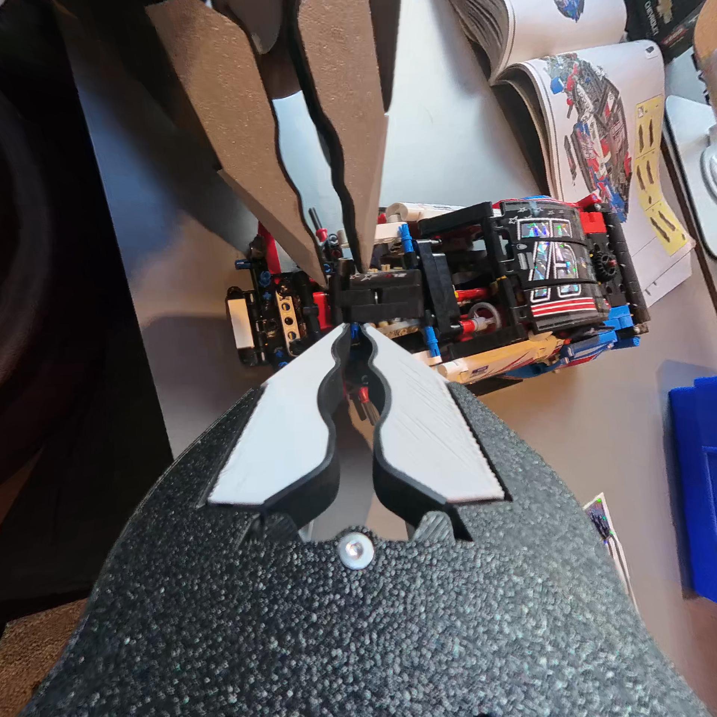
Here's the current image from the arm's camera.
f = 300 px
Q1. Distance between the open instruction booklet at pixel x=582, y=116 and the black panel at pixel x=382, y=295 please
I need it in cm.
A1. Looks like 29.2 cm.

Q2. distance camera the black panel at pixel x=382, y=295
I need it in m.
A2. I'd estimate 0.149 m.

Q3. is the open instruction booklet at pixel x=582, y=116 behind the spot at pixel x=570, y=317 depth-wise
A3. yes

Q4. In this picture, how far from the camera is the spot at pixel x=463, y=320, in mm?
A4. I'd estimate 167 mm.

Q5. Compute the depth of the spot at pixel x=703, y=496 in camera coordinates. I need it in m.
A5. Estimated at 0.268 m.

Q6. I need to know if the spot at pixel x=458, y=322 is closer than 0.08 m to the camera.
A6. no

